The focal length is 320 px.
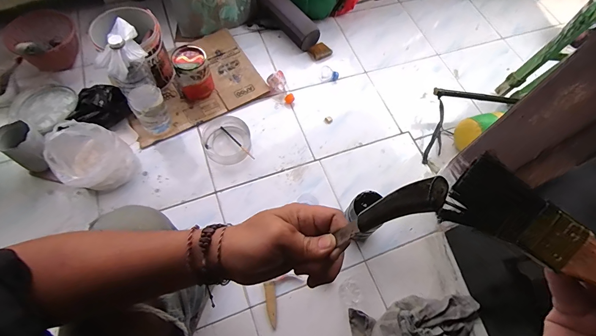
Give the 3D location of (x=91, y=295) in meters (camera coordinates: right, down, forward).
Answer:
(-0.184, 0.114, 0.287)

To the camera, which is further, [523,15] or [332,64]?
[523,15]

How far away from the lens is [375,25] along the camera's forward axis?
123.8 centimetres

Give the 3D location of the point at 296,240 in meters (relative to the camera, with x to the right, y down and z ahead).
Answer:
(-0.001, 0.061, 0.273)

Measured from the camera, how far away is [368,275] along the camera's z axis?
0.795 metres

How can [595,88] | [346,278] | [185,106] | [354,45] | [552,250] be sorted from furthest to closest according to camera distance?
1. [354,45]
2. [185,106]
3. [346,278]
4. [595,88]
5. [552,250]

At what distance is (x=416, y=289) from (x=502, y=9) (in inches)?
49.18

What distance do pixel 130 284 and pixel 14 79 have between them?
1147 mm

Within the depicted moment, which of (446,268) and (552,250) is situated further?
(446,268)

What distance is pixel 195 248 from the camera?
28.7 cm

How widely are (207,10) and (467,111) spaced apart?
918 millimetres

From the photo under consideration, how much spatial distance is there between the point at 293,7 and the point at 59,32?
33.02 inches

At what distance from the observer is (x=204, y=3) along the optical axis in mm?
1059

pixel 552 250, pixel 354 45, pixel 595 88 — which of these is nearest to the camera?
pixel 552 250

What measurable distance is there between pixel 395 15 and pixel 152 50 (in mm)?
917

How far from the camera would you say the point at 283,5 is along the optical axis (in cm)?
110.2

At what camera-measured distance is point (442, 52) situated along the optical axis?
3.916 ft

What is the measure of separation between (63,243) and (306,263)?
22.4 cm

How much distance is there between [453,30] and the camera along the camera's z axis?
1246 millimetres

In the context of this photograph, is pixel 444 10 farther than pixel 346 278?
Yes

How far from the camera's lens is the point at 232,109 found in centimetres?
103.3

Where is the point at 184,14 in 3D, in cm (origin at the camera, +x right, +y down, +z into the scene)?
(-39.5, -53.6, 112.1)

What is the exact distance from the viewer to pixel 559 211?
7.24 inches
